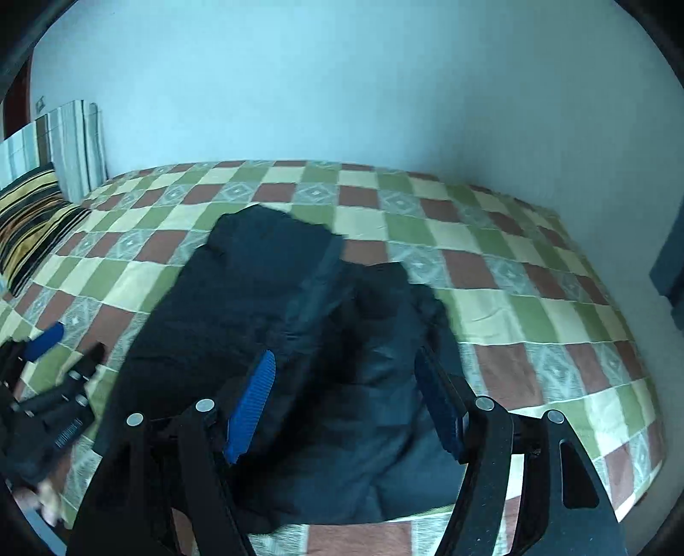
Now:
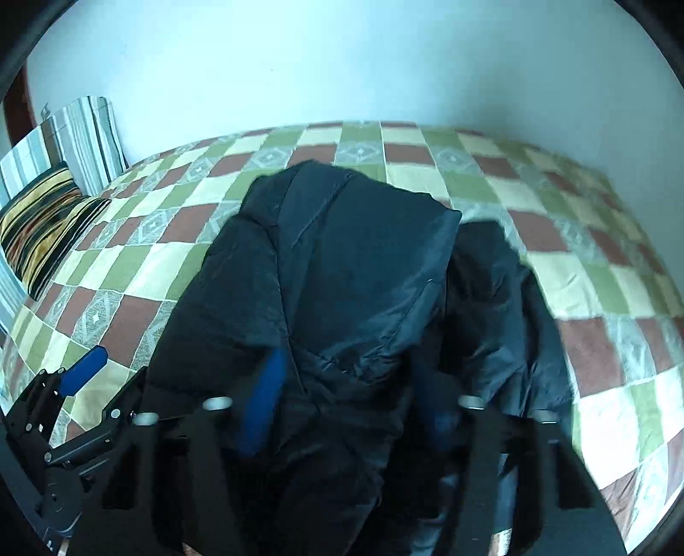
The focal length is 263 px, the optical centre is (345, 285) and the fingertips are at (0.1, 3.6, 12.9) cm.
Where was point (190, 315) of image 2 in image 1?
[161, 326]
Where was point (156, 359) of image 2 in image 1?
[130, 361]
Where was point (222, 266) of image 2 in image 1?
[189, 288]
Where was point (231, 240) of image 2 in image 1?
[199, 265]
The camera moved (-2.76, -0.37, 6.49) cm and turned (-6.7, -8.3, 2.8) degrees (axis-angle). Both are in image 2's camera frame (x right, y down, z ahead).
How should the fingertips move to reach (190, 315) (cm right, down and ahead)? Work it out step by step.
Match in image 1: (161, 326)
Lens distortion: too large to triangulate
Estimated depth ≈ 12.8 cm
Right of the camera ≈ -8.6 cm
Down from the camera ≈ 1.7 cm
Offset = (right, down, depth) − fingertips = (-8.6, 1.7, 12.8) − (0.1, 3.6, 12.9) = (-8.7, -1.9, -0.1) cm
Is that point where the fingertips would close? no
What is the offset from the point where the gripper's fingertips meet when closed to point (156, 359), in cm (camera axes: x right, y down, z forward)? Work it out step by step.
Match in image 1: (130, 361)
Lens distortion: too large to triangulate
Estimated depth ≈ 11.7 cm
Right of the camera ≈ -10.8 cm
Down from the camera ≈ 4.2 cm
Offset = (right, down, depth) − fingertips = (-10.8, 4.2, 11.7) − (0.1, 3.6, 12.9) = (-10.9, 0.6, -1.2) cm
Is that point where the fingertips would close? no
